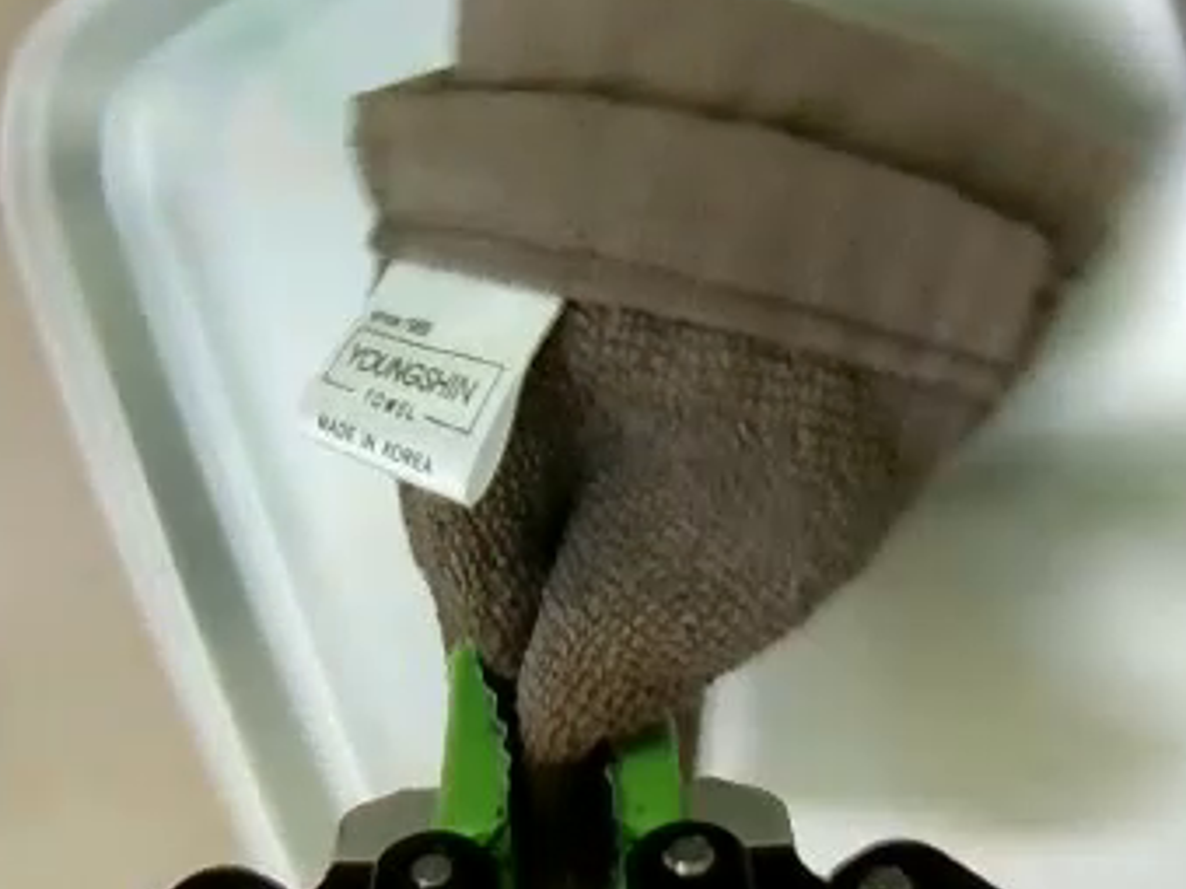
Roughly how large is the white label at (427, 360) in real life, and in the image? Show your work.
Physical span: about 2.0 cm
Edges: (385, 466), (461, 278)
Apparent span = sqrt((461 - 385)^2 + (466 - 278)^2) = 203 px
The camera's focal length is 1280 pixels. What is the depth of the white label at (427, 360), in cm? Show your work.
Distance from the camera = focal length * physical span / apparent span = 1280 * 2.0 / 203 = 12.6 cm
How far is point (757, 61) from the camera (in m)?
0.118
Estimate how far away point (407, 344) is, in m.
0.125
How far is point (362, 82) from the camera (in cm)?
27.8
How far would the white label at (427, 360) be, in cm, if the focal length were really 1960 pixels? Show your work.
Distance from the camera = focal length * physical span / apparent span = 1960 * 2.0 / 203 = 19.3 cm
